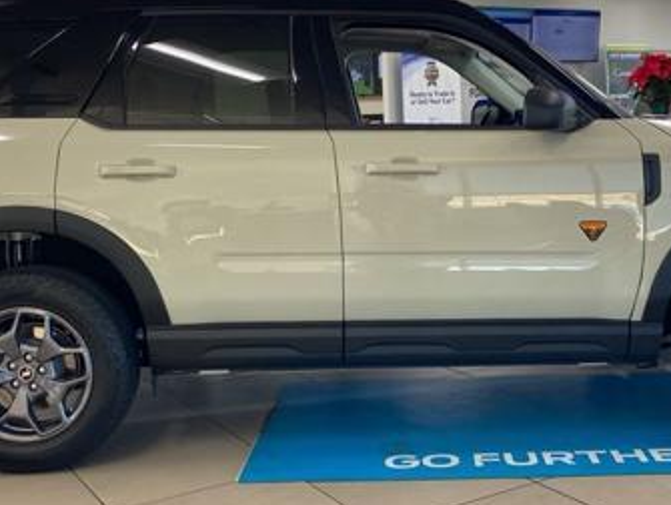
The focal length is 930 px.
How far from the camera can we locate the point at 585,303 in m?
3.11

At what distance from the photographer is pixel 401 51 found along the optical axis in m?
3.39

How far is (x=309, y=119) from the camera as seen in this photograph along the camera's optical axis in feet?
10.3

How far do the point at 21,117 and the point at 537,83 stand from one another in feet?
5.81

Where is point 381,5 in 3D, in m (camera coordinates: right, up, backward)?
(0.16, 0.88, -3.22)

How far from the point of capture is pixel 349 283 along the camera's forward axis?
10.2 ft

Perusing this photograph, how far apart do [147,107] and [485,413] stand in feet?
5.84

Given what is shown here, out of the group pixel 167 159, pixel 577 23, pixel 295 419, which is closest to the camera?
pixel 167 159

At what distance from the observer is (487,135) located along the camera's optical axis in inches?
121

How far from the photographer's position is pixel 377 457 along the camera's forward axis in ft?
10.9

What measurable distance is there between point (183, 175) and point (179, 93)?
31cm

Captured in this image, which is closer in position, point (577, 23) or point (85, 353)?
point (85, 353)

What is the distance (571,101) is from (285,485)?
1.59 m

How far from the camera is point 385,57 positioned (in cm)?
353

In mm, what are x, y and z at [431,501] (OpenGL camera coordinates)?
(301, -769, -2935)

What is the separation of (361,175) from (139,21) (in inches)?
37.6

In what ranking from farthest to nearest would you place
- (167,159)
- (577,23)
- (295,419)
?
(577,23) > (295,419) > (167,159)

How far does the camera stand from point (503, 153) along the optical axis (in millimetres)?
3062

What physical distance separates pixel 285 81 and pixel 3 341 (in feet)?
4.24

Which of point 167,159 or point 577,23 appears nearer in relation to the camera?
point 167,159

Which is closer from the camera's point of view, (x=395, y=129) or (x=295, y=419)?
(x=395, y=129)

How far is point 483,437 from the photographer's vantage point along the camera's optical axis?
137 inches

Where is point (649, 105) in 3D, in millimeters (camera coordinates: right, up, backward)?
(1781, 832, -5114)
